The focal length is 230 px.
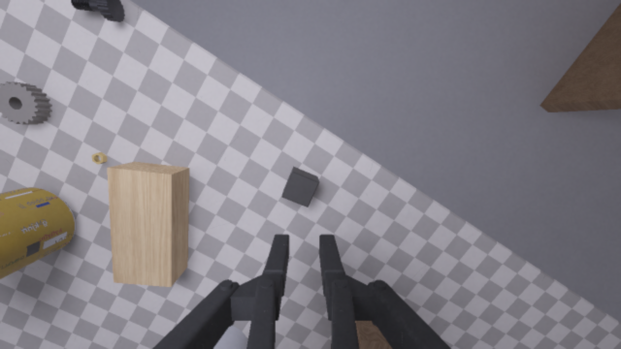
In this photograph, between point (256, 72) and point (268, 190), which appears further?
point (256, 72)

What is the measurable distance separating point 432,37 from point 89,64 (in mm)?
1255

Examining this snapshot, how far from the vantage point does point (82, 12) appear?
0.641ft

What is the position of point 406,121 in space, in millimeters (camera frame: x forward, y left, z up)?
(1138, -465, 257)

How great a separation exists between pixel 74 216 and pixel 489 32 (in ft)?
4.96

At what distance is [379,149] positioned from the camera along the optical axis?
3.813 feet

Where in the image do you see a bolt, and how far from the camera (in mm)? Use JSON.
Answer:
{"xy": [104, 6], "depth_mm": 179}

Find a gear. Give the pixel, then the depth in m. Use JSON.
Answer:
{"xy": [23, 103], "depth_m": 0.197}

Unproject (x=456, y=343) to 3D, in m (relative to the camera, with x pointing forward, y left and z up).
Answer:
(0.283, -0.177, -0.205)

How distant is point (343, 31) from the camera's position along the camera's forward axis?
1044 millimetres

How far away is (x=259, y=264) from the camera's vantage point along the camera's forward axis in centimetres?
25.0

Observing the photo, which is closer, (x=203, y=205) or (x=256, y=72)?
(x=203, y=205)

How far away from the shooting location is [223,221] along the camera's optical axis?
0.24 m

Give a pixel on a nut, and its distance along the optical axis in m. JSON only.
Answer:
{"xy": [97, 160], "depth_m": 0.218}

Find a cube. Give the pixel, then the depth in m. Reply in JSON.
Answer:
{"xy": [300, 187], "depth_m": 0.207}

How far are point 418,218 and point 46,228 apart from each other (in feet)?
1.13

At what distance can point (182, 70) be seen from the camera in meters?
0.21

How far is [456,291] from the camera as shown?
10.52 inches

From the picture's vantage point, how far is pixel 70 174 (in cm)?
22.3

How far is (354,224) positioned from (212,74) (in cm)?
19.9

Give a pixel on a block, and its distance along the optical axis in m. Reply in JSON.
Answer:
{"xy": [148, 222], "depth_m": 0.202}

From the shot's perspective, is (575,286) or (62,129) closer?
(62,129)
